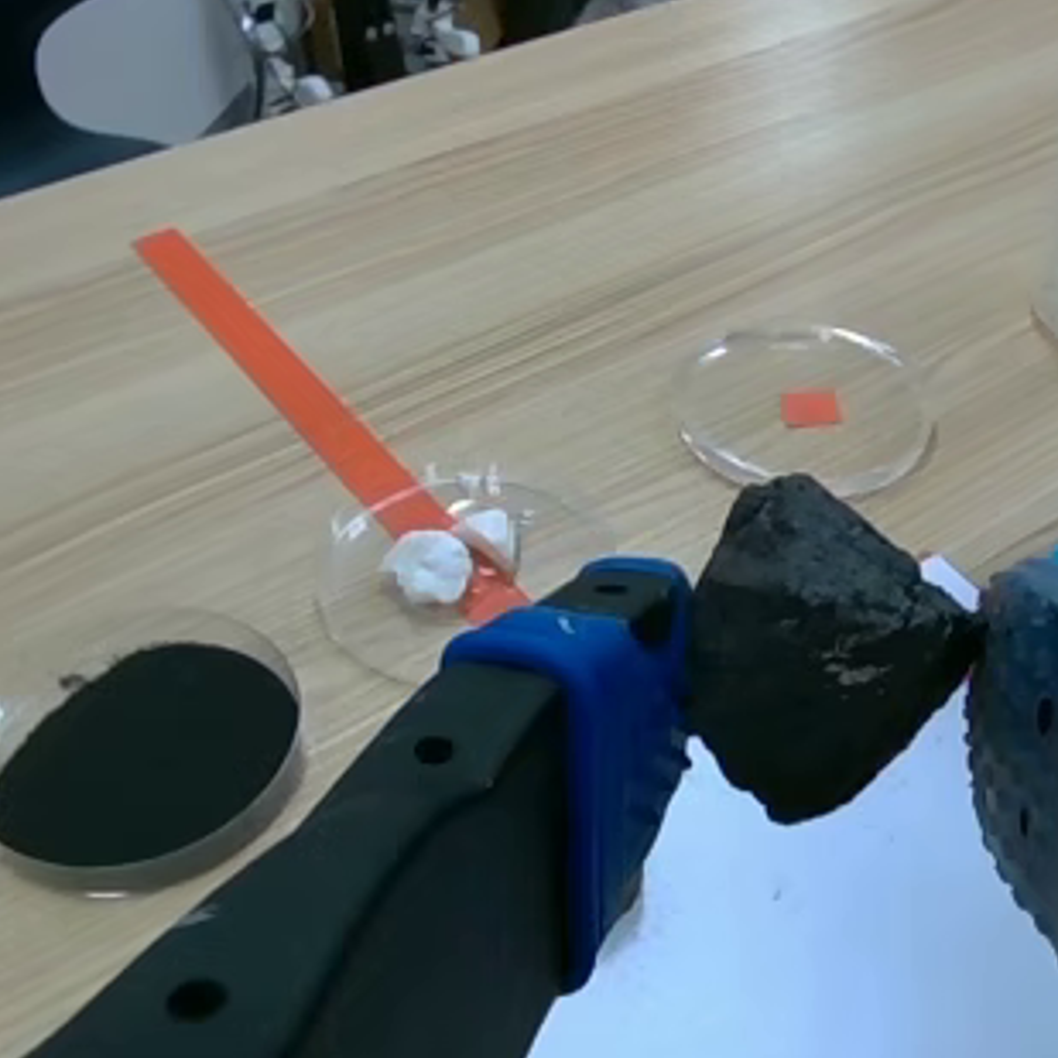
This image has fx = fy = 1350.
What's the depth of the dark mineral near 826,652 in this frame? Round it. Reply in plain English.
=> The dark mineral near 826,652 sits about 5in away.
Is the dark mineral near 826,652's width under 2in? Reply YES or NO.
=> YES
